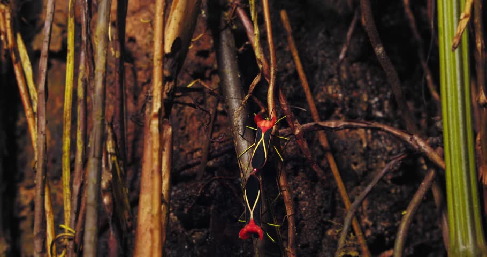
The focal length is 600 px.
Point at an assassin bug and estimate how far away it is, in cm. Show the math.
Location: (253, 210)
Edges: (252, 172), (259, 239)
Size in pixels = √((259 − 252)² + (239 − 172)²) = 67 px
Actual size ≈ 1.9 cm
Depth = focal length × actual size / size in pixels = 600 × 1.9 / 67 = 17.0 cm
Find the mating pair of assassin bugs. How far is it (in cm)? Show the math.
Location: (254, 179)
Edges: (249, 237), (265, 118)
Size in pixels = √((265 − 249)² + (237 − 118)²) = 120 px
Actual size ≈ 3.5 cm
Depth = focal length × actual size / size in pixels = 600 × 3.5 / 120 = 17.5 cm
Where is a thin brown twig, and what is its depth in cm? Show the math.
Location: (375, 125)
Edges: (281, 130), (441, 157)
Size in pixels = √((441 − 281)² + (157 − 130)²) = 162 px
Actual size ≈ 5.5 cm
Depth = focal length × actual size / size in pixels = 600 × 5.5 / 162 = 20.4 cm
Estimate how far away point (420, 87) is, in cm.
25.6
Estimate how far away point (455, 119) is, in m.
0.191
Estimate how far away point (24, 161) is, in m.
0.251
